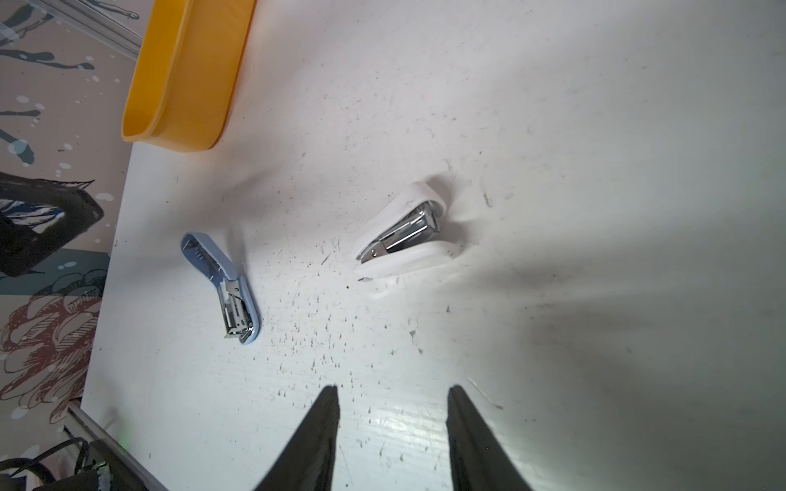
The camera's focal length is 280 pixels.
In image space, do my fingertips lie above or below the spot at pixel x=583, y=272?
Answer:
Below.
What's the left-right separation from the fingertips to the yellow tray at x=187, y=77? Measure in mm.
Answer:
Left: 214 millimeters.
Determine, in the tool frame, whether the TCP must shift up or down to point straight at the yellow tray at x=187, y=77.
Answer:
Up.
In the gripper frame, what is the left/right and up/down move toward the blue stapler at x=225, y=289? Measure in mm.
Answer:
Left: 143 millimeters, down: 57 millimeters.
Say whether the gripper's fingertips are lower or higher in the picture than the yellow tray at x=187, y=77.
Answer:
Lower.
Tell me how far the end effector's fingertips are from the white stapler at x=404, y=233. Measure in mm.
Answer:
86 millimeters.
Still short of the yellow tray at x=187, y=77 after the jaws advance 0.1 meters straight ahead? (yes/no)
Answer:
Yes.
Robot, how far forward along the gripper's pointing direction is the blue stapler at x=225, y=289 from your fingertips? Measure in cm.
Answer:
13.8 centimeters.
